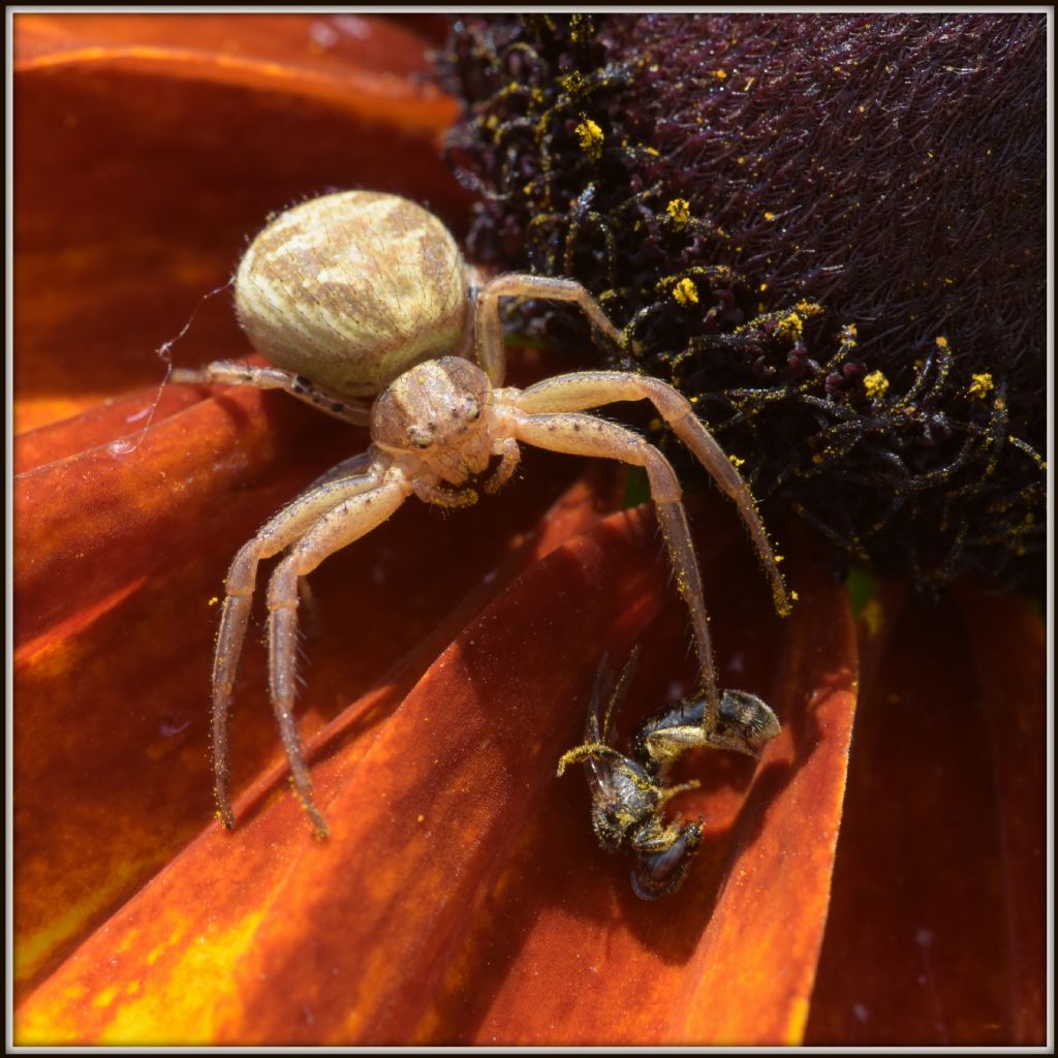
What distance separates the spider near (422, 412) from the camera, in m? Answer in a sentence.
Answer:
It's 0.038 metres away.
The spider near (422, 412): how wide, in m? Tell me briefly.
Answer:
0.013 metres wide.
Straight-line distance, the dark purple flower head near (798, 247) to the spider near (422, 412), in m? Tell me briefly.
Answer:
Approximately 0.009 metres.
